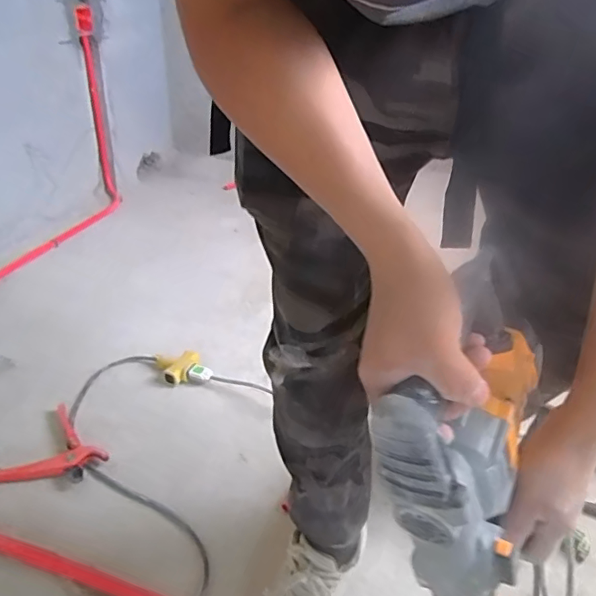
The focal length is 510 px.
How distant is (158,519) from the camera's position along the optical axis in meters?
0.88

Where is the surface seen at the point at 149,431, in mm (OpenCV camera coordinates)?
(-288, 259, 1027)

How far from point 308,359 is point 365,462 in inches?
9.66

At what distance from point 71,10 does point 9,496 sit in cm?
141.0

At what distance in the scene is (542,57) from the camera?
16.48 inches

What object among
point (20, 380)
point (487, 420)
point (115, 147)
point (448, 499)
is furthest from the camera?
point (115, 147)

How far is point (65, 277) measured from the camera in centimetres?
152.8

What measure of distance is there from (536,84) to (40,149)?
1.56 meters

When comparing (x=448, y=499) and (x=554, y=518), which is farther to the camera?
(x=554, y=518)

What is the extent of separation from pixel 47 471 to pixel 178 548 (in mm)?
279

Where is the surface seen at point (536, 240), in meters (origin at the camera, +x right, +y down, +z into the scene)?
(0.235, -0.057, 0.480)

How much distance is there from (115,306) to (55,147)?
0.59 meters

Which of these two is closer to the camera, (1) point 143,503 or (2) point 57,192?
(1) point 143,503

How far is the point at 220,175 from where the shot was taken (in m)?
2.02

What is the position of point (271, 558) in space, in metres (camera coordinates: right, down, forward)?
(-0.039, 0.420, 0.846)

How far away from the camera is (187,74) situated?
2.09m

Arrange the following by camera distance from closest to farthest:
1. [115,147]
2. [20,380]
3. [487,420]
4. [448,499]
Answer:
[448,499] → [487,420] → [20,380] → [115,147]

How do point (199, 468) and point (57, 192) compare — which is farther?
point (57, 192)

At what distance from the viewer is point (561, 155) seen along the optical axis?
0.45m

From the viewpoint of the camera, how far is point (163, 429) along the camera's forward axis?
103.5 centimetres

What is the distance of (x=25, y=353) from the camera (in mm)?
1225

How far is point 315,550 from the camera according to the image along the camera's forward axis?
699 millimetres

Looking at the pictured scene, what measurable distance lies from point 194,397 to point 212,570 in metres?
0.37
